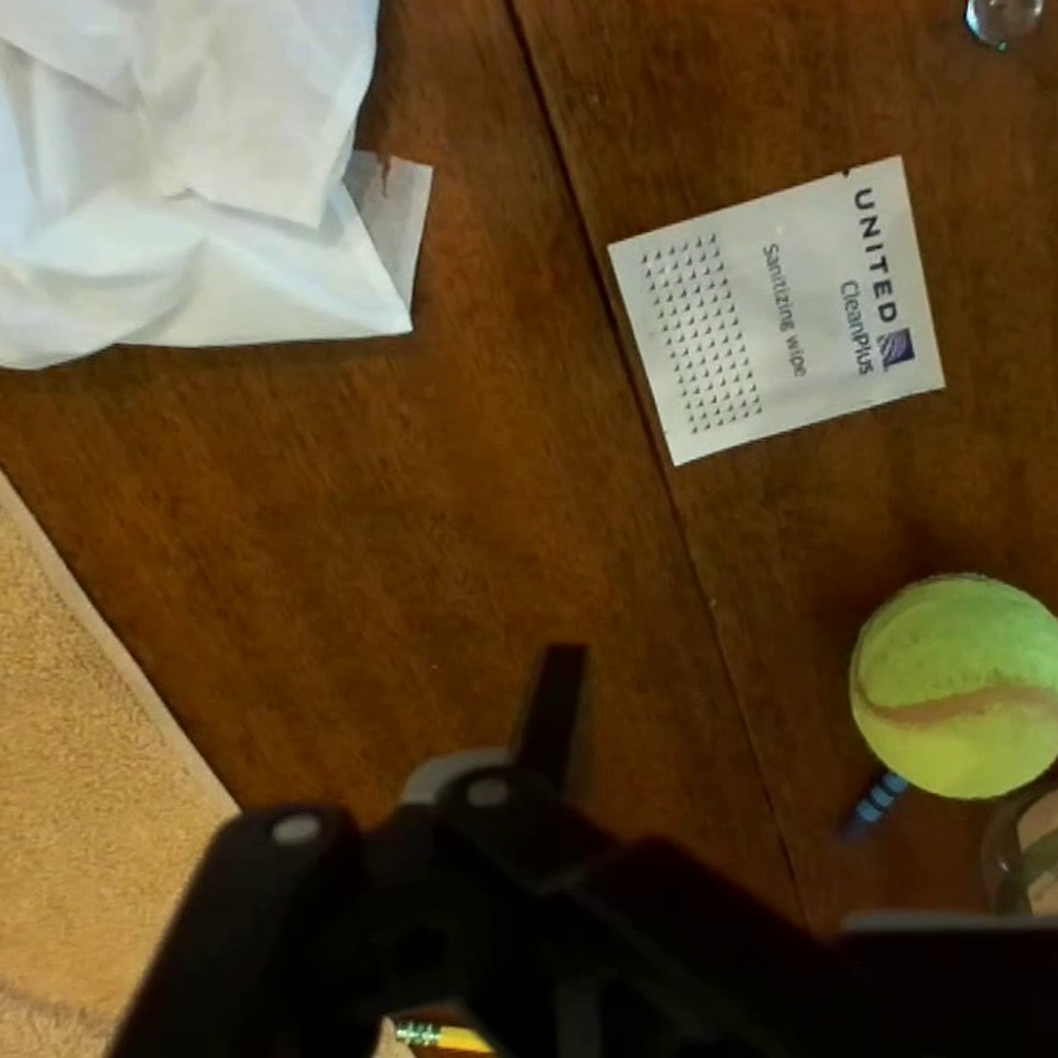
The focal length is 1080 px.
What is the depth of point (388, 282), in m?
0.272
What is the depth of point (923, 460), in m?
0.316
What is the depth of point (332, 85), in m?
0.242
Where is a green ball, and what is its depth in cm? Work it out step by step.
Pixel: (966, 666)
Endpoints: (965, 575), (965, 797)
Size in pixels = 797 - 575 = 222 px
Actual size: about 6.1 cm
Distance from the camera = focal length * actual size / size in pixels = 1080 * 6.1 / 222 = 29.7 cm
